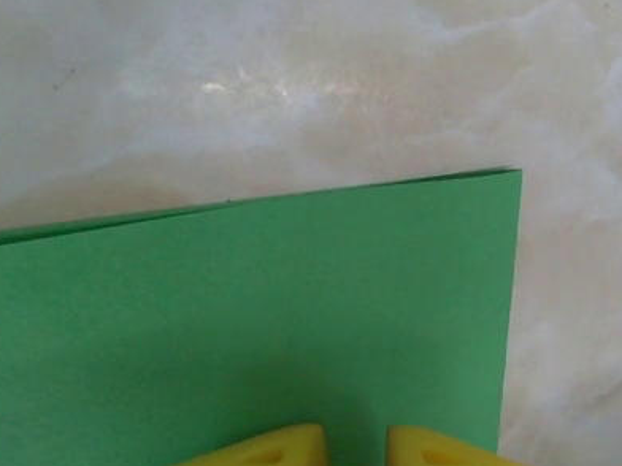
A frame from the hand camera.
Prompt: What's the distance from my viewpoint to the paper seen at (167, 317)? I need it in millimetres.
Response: 77 mm

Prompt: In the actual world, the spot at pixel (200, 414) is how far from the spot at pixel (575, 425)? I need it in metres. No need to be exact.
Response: 0.08 m

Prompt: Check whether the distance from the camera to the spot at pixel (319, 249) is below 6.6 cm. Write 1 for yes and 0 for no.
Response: 0

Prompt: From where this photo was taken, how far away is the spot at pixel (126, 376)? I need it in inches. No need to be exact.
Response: 3 in

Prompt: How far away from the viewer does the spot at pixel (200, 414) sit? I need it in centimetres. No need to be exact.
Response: 8 cm

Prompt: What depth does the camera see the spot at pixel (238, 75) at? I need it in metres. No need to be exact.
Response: 0.07 m

